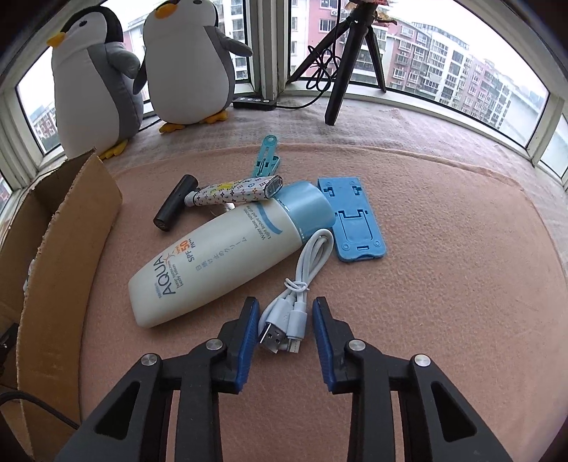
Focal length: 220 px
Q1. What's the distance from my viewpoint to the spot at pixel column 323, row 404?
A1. 9.7 centimeters

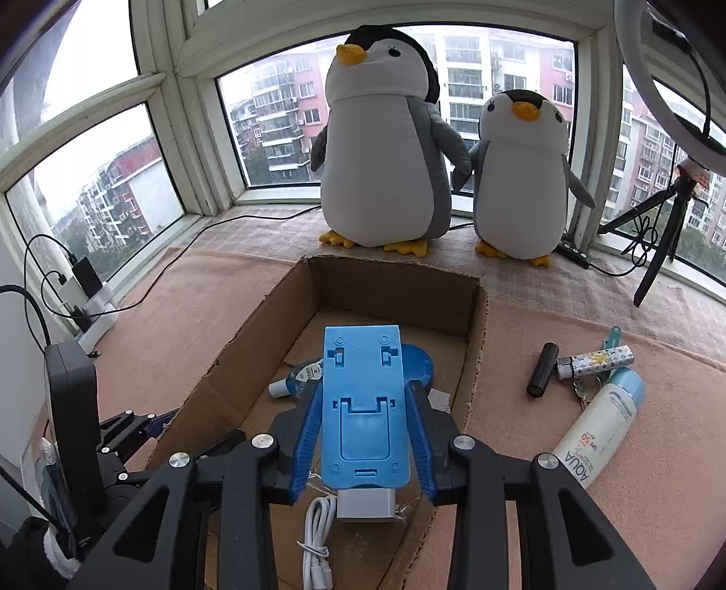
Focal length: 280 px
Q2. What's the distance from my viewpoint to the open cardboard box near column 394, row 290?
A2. 24.9 centimeters

